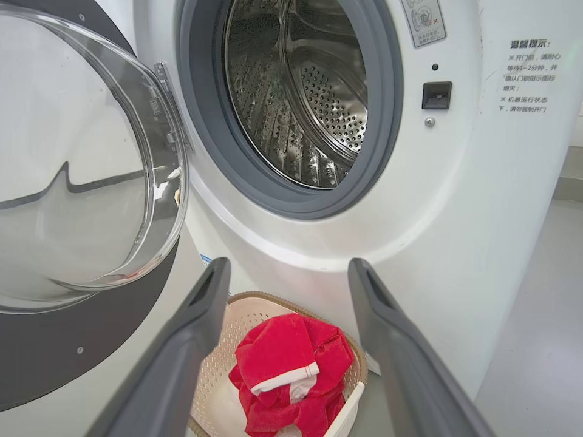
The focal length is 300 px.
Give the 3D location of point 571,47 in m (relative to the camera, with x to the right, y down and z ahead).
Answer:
(0.177, -0.108, 0.184)

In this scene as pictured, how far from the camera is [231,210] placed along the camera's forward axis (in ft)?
1.814

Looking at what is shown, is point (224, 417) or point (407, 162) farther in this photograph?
point (224, 417)

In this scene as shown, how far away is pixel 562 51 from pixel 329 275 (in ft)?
1.111

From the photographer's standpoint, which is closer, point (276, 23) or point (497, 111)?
point (497, 111)

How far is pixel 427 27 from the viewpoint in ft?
0.783

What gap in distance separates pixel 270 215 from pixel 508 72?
354mm

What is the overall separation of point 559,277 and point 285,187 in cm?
65.5

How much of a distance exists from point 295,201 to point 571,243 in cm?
75.9

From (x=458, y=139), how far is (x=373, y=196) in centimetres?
11.4

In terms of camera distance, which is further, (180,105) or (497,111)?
(180,105)

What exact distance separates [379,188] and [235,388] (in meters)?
0.445

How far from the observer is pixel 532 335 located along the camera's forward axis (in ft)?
1.849

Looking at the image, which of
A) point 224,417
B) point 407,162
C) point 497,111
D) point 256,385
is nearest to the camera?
point 497,111

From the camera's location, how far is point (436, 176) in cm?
29.3

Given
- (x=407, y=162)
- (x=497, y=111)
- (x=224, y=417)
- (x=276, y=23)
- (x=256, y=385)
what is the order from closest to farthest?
(x=497, y=111)
(x=407, y=162)
(x=256, y=385)
(x=224, y=417)
(x=276, y=23)

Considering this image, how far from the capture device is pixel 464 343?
354 millimetres

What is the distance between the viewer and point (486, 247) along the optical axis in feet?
0.925

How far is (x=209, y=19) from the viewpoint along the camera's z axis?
15.52 inches

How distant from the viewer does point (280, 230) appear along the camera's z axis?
0.496 metres

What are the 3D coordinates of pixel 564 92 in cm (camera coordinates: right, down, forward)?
(18.2, -8.4, 19.7)

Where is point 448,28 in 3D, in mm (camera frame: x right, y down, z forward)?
(122, -147, 230)

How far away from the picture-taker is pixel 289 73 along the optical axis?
67.3 centimetres
